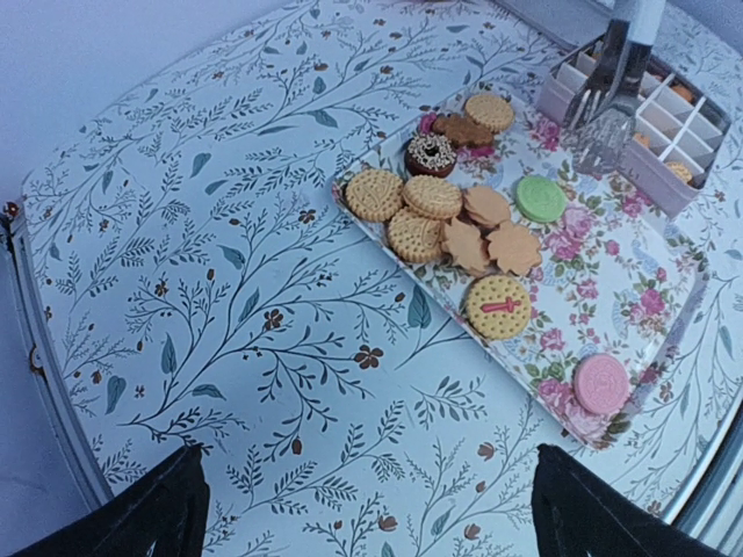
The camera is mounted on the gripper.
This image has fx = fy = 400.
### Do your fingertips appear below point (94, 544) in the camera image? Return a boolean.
False

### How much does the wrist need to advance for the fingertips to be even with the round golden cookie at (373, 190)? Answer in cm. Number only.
24.5

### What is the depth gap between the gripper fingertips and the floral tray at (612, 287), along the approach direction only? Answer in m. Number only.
0.183

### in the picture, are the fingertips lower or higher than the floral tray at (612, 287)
Lower

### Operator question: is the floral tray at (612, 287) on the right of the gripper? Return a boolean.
True

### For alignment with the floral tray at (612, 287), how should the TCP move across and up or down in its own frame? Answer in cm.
right: 19.4, down: 4.2

